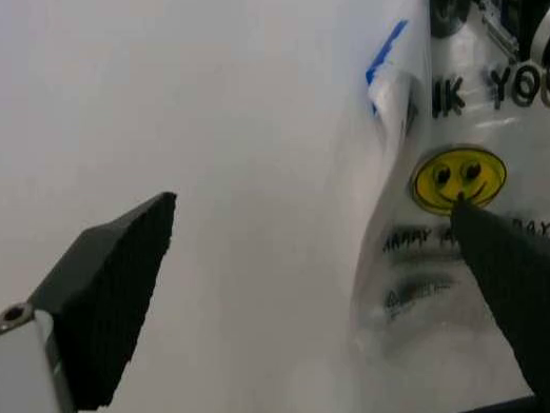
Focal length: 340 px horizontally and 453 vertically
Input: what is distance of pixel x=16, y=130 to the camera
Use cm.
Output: 38.7 centimeters
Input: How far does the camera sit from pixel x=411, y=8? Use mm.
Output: 407 millimeters
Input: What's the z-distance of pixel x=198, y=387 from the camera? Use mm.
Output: 466 millimeters
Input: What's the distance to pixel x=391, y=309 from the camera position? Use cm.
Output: 45.2 centimeters
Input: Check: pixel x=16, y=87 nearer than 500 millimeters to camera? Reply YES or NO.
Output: YES
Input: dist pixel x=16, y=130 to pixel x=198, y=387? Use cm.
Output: 32.1 centimeters
